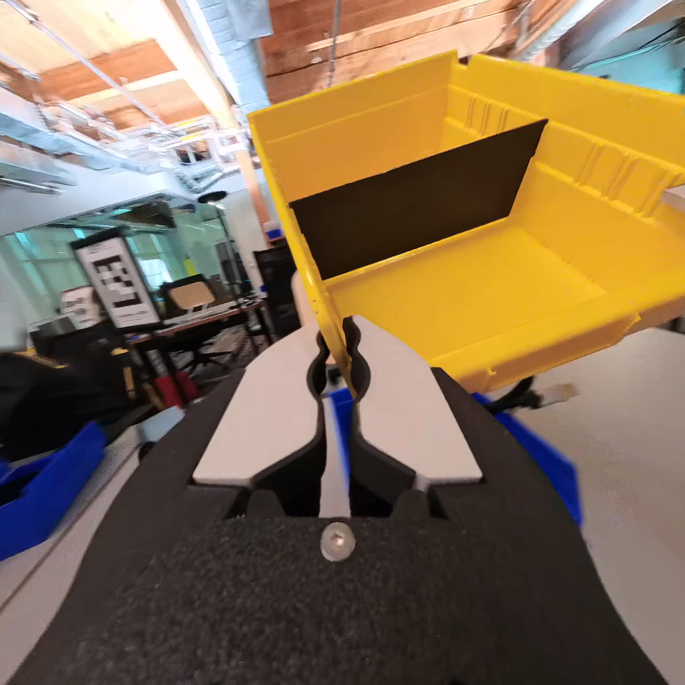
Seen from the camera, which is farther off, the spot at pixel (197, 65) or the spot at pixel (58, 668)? Checking the spot at pixel (197, 65) against the spot at pixel (58, 668), the farther from the camera turns out to be the spot at pixel (197, 65).
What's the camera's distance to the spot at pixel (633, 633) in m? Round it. The distance between the lens and the spot at pixel (633, 633) is 0.23 metres.
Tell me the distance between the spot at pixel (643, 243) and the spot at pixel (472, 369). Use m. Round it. Going straight from the spot at pixel (643, 243) to the spot at pixel (472, 369) covers 0.15 metres.
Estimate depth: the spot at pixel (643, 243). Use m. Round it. The spot at pixel (643, 243) appears at a camera distance of 0.17 metres.
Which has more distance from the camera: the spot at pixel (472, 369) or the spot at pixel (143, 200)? Of the spot at pixel (143, 200) and the spot at pixel (472, 369), the more remote from the camera is the spot at pixel (143, 200).
